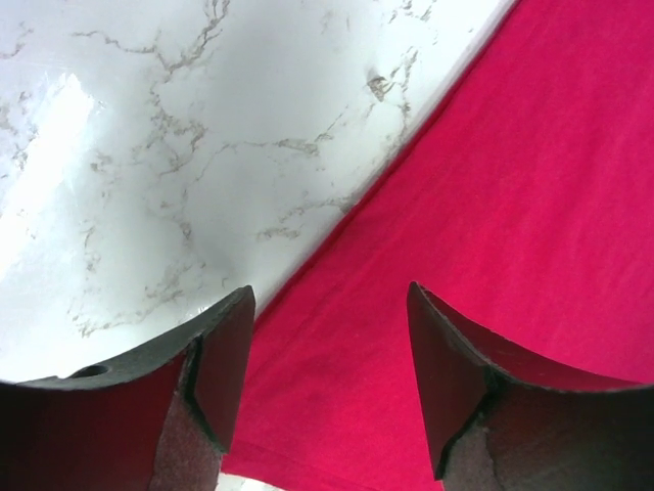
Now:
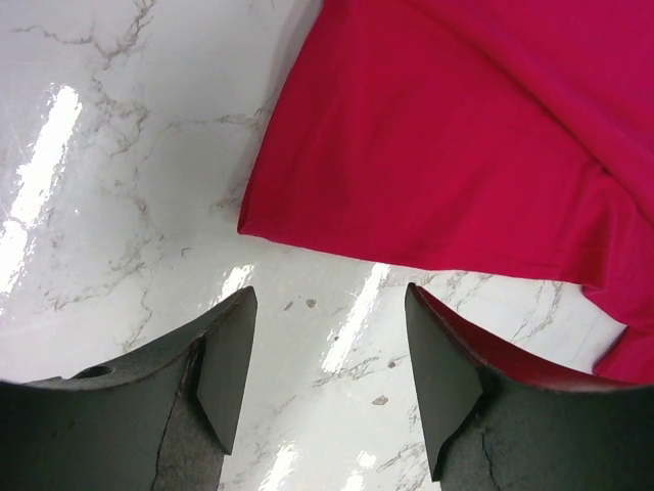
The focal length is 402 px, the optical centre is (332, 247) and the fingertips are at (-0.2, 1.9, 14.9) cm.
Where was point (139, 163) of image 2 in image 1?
[189, 184]
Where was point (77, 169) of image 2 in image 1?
[122, 187]
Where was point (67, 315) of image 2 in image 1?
[94, 342]
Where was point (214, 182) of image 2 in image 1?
[264, 209]
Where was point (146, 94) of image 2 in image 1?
[205, 112]
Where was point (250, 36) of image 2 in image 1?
[321, 56]
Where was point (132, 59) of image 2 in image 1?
[194, 73]
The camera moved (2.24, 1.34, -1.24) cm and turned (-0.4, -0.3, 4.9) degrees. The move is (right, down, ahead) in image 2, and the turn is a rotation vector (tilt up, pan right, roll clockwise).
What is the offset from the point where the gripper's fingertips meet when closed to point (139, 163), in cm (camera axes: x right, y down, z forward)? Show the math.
In image 1: (189, 184)
Lens distortion: small
Without the rotation = (189, 184) rotated by (0.4, 0.3, -4.9) degrees = (186, 194)
Parallax in x = 186 - 139 = 47 px
Pixels from centre = 186 - 332 = -146 px
Depth = (focal length * move right - pixels from centre * move ahead) / parallax = (402 * 2.24 - (-146) * (-1.24)) / 47 = (900.48 - 181.04) / 47 = 719.44 / 47 = 15.3 cm
Right of the camera = (x - centre x) * depth / focal length = (139 - 332) * 15.3 / 402 = -7.3 cm
Down from the camera = (y - centre y) * depth / focal length = (163 - 247) * 15.3 / 402 = -3.2 cm
Offset = (right, down, depth) - fingertips = (-7.3, -3.2, 15.3) - (-0.2, 1.9, 14.9) = (-7.1, -5.1, 0.4) cm
Between the fingers? no
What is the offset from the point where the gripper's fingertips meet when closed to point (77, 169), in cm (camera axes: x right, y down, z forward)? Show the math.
In image 1: (122, 187)
Lens distortion: small
Without the rotation = (122, 187) rotated by (0.4, 0.3, -4.9) degrees = (120, 202)
Parallax in x = 120 - 77 = 43 px
Pixels from centre = 120 - 332 = -212 px
Depth = (focal length * move right - pixels from centre * move ahead) / parallax = (402 * 2.24 - (-212) * (-1.24)) / 43 = (900.48 - 262.88) / 43 = 637.6 / 43 = 14.8 cm
Right of the camera ~ -9.6 cm
Down from the camera ~ -2.9 cm
Offset = (right, down, depth) - fingertips = (-9.6, -2.9, 14.8) - (-0.2, 1.9, 14.9) = (-9.4, -4.8, -0.1) cm
Between the fingers? no
